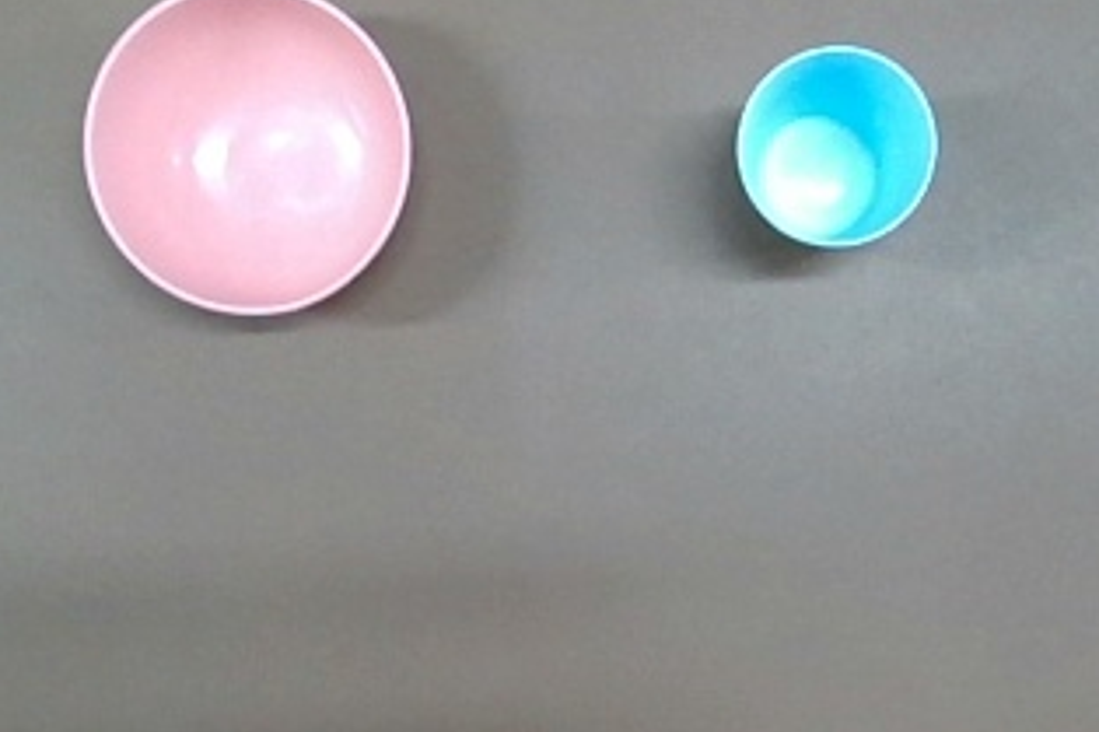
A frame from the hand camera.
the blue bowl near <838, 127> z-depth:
23.1 inches.
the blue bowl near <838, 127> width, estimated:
3.2 inches.
